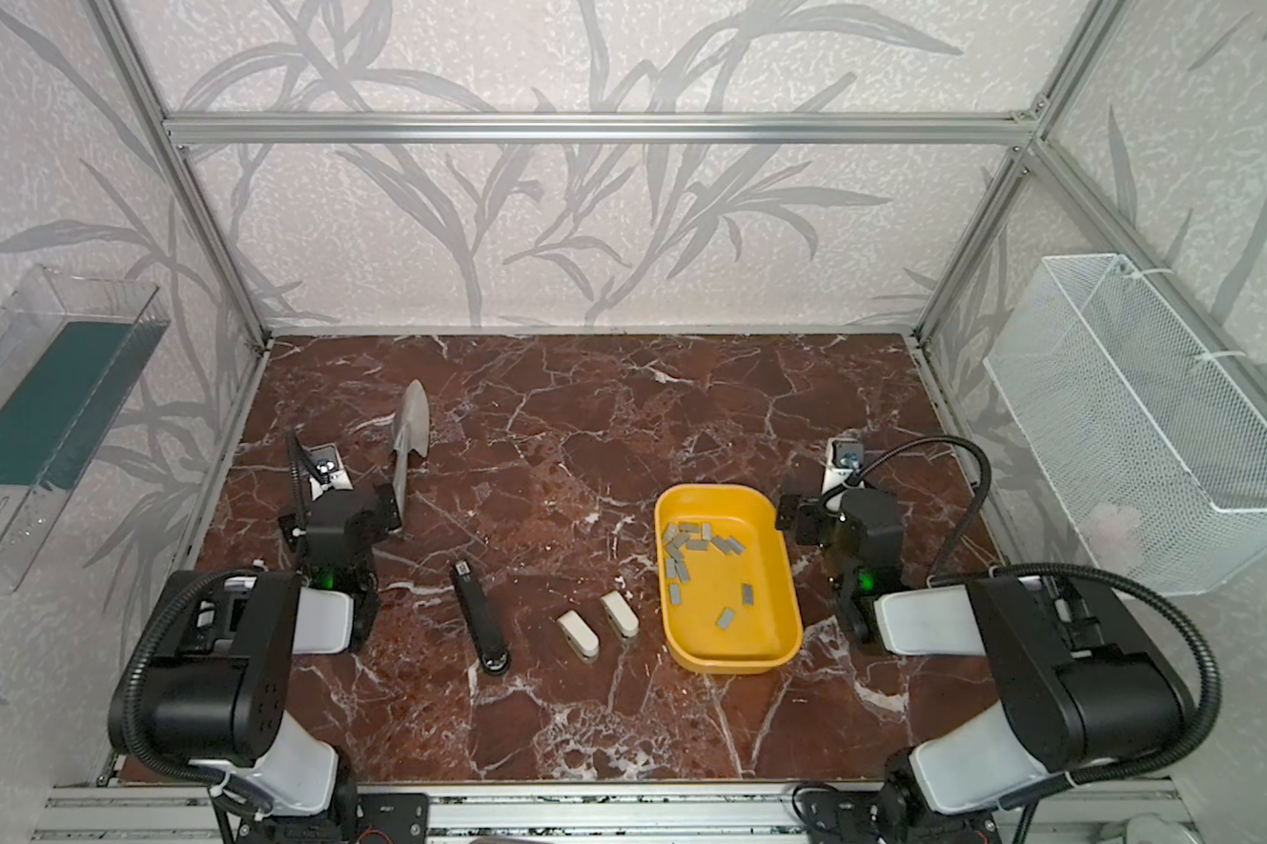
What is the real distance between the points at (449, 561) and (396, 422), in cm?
26.8
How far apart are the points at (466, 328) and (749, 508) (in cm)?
60.0
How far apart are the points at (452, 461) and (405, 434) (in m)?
0.082
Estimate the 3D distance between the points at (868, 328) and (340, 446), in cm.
94.9
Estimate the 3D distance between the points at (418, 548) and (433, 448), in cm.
16.6
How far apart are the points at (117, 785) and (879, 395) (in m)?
1.177
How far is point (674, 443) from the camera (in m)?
1.089
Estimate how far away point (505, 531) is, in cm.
99.8
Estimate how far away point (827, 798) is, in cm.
77.4
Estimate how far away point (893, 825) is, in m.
0.682
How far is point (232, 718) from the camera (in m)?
0.450
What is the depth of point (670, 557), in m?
0.960
